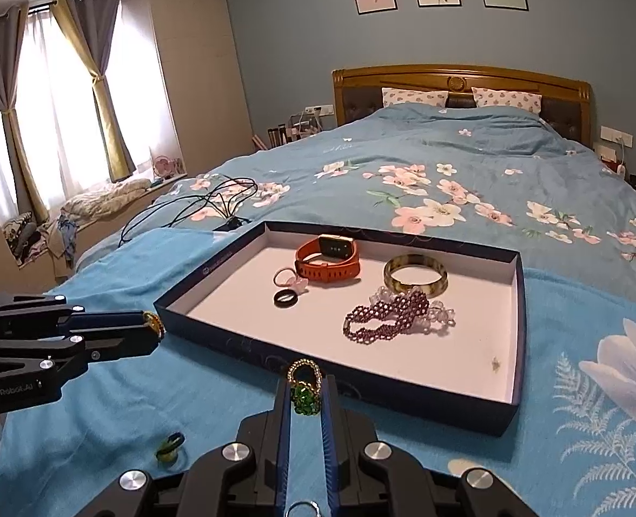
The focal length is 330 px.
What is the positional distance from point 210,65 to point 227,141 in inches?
28.51

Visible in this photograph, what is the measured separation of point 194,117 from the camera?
2.383 metres

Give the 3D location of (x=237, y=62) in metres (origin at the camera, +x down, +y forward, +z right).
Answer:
(-1.825, 2.601, -0.694)

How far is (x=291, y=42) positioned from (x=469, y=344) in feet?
9.162

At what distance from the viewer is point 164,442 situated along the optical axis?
169mm

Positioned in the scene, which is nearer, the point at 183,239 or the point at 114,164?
the point at 183,239

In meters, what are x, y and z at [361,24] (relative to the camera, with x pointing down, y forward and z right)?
(-1.731, 1.971, 0.331)

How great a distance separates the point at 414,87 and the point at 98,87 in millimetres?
2272

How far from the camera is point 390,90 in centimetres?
198.3

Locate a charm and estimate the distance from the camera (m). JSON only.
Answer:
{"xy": [304, 396], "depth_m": 0.122}

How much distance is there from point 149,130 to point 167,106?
1.187ft

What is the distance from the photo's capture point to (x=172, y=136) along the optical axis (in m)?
2.310

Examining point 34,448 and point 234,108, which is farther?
point 234,108

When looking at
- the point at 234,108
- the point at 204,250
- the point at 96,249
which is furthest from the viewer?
the point at 234,108

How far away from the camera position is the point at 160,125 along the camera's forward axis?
7.612ft

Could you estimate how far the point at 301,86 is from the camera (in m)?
2.477

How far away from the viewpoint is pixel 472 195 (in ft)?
2.435

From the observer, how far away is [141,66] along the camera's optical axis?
2.085 meters
